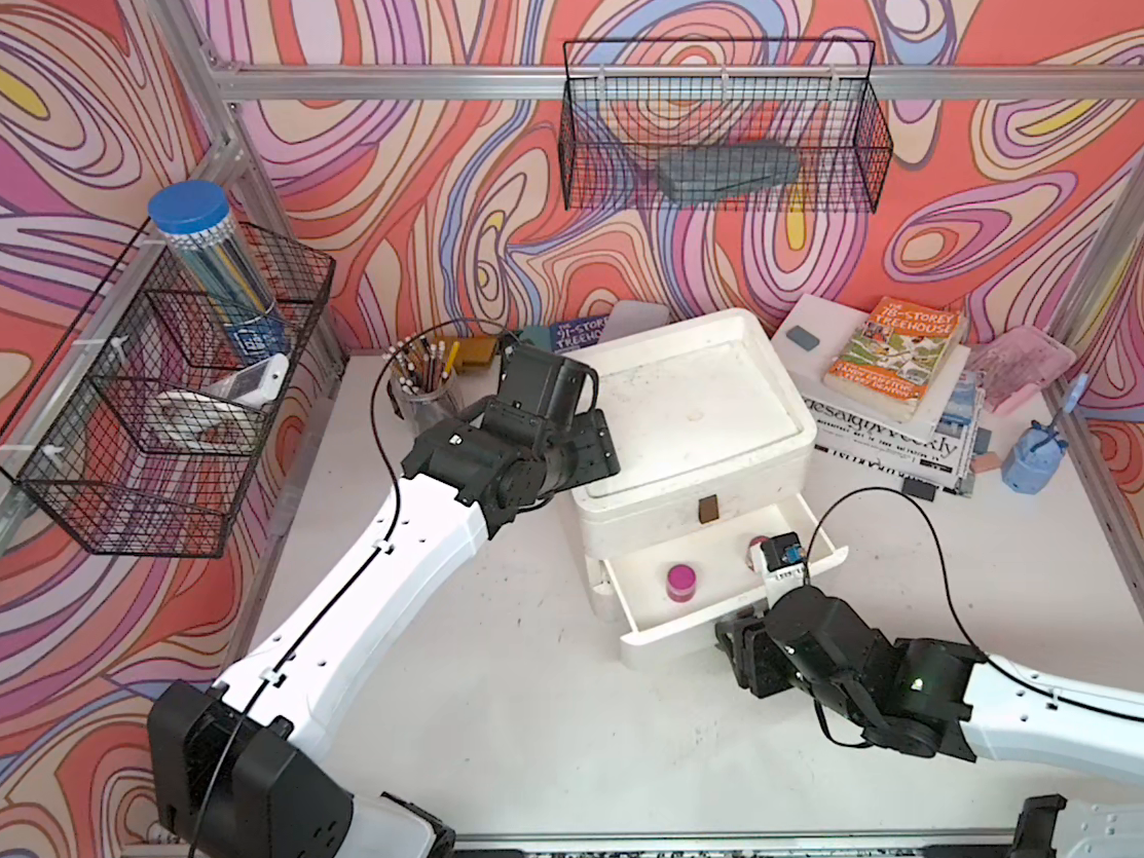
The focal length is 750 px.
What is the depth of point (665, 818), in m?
0.799
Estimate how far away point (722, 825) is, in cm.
79.4
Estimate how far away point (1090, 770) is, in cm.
50.7
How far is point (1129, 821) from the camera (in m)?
0.586
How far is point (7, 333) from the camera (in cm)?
64.8
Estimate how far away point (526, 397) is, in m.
0.584
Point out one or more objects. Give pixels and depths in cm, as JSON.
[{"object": "grey object in basket", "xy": [739, 163], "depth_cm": 101.9}, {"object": "orange cover book", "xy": [894, 355], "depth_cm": 105.0}, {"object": "blue lid pencil tube", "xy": [195, 218], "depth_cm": 70.0}, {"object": "blue small cup", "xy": [1032, 452], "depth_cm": 100.2}, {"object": "pink plastic bag", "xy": [1008, 366], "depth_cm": 119.3}, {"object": "white book with grey patch", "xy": [809, 337], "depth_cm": 111.7}]
